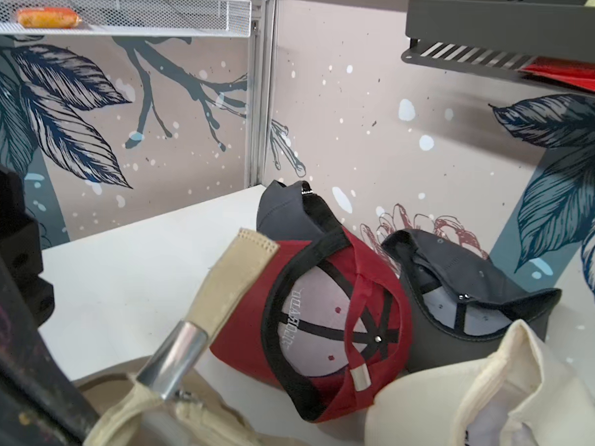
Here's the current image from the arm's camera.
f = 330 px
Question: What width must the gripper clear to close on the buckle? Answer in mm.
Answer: 11 millimetres.

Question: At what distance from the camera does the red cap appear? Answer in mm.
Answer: 469 millimetres.

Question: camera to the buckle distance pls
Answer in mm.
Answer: 100 millimetres.

